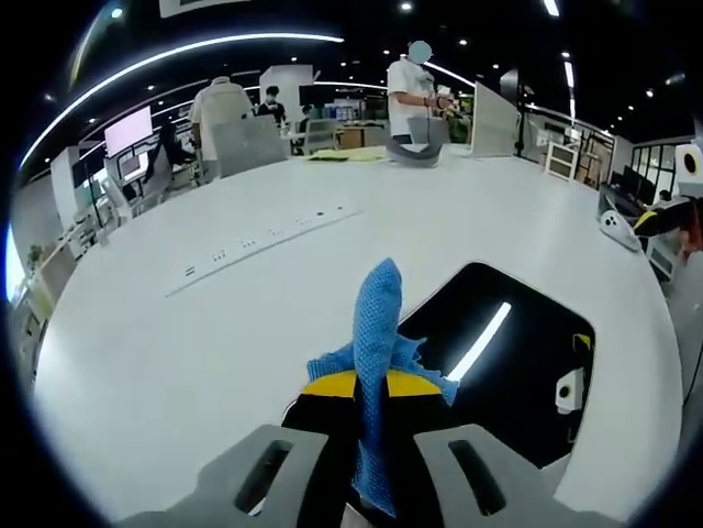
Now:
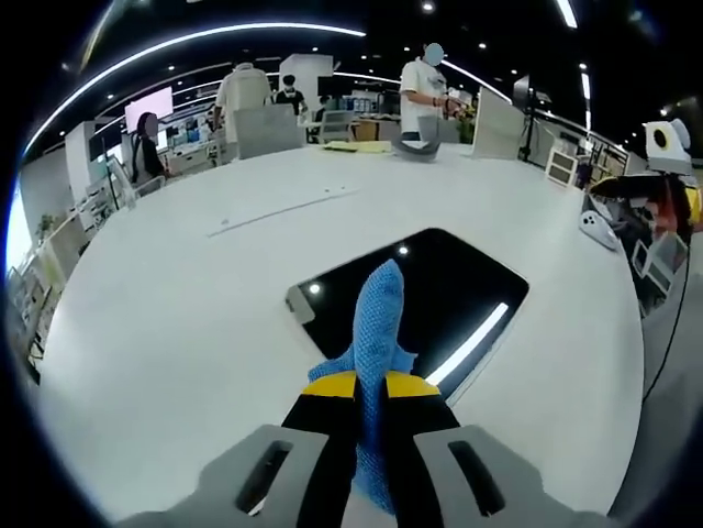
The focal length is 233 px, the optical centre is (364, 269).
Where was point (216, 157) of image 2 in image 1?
[199, 177]
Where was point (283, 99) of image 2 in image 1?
[266, 111]
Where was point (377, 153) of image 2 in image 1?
[370, 160]
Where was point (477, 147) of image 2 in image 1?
[475, 147]
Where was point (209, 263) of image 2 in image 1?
[173, 338]
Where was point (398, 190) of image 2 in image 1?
[409, 206]
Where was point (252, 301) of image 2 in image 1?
[235, 416]
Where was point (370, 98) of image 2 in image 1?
[352, 105]
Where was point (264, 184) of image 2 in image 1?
[242, 208]
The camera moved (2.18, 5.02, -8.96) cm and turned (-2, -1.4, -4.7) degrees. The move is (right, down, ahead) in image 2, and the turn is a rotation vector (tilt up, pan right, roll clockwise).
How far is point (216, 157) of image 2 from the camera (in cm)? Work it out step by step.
In image 1: (199, 177)
Lens distortion: too large to triangulate
Estimated depth ≈ 176.6 cm
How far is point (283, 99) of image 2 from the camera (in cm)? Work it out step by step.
In image 1: (266, 111)
Lens distortion: too large to triangulate
Estimated depth ≈ 302.6 cm
